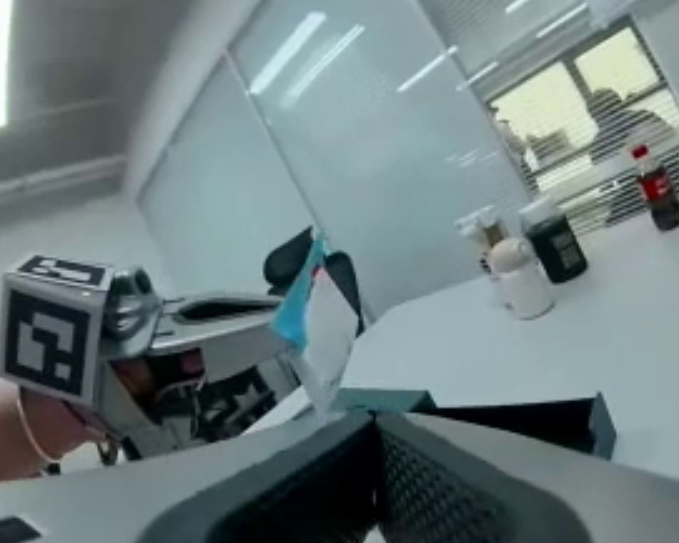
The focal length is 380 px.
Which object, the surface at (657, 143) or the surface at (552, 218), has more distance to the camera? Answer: the surface at (657, 143)
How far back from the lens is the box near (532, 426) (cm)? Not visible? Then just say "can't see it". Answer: 33 cm
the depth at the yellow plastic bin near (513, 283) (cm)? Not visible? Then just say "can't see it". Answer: can't see it
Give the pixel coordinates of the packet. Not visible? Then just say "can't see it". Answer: (299, 309)
